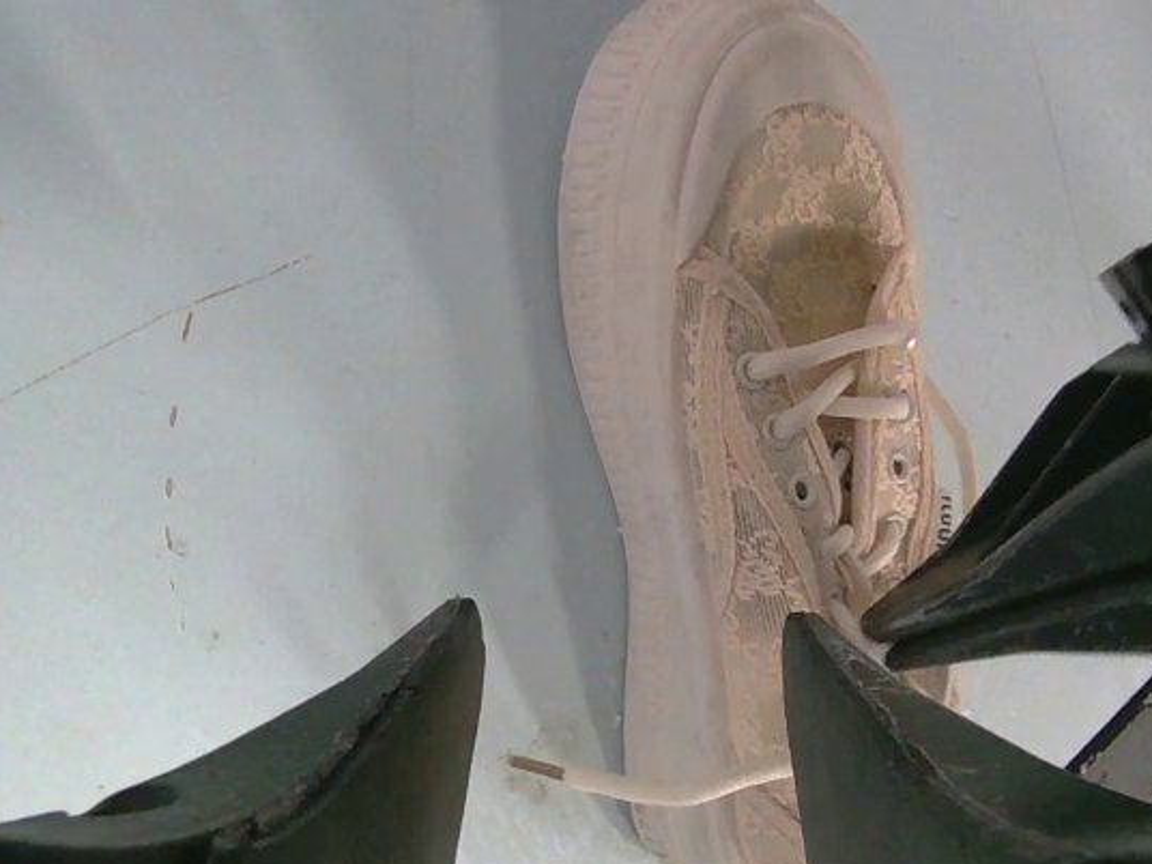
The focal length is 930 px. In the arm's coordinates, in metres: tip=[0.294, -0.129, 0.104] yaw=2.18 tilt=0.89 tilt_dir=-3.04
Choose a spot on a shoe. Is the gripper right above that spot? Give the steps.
Shoe: at (764, 398)
Where the gripper would land: (422, 541)
Offset right in the picture: about 0.068 m
Offset up in the picture: about 0.037 m
Picture right, in the arm's axes = (cos(yaw), sin(yaw)) = (cos(2.18), sin(2.18)) = (-0.572, 0.820)
Picture up, in the arm's axes = (-sin(yaw), cos(yaw)) = (-0.820, -0.572)
Move = offset right * picture right + offset up * picture up = 0.068 * (-0.572, 0.820) + 0.037 * (-0.820, -0.572) = (-0.069, 0.035) m
Target = tip + move = (0.294, -0.129) + (-0.069, 0.035) = (0.225, -0.094) m
Length of the move = sqrt((-0.069)^2 + 0.035^2) = 0.077 m
Lined up (within 0.02 m)? 0.077 >= 0.02, so no
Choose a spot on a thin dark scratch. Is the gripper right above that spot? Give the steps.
Thin dark scratch: at (295, 263)
Where the gripper would land: (422, 541)
Offset right in the picture: about -0.029 m
Offset up in the picture: about 0.067 m
Picture right, in the arm's axes = (cos(yaw), sin(yaw)) = (cos(2.18), sin(2.18)) = (-0.572, 0.820)
Picture up, in the arm's axes = (-sin(yaw), cos(yaw)) = (-0.820, -0.572)
Move = offset right * picture right + offset up * picture up = -0.029 * (-0.572, 0.820) + 0.067 * (-0.820, -0.572) = (-0.038, -0.062) m
Target = tip + move = (0.294, -0.129) + (-0.038, -0.062) = (0.256, -0.191) m
Length of the move = sqrt((-0.038)^2 + (-0.062)^2) = 0.073 m
Lined up (within 0.02 m)? 0.073 >= 0.02, so no
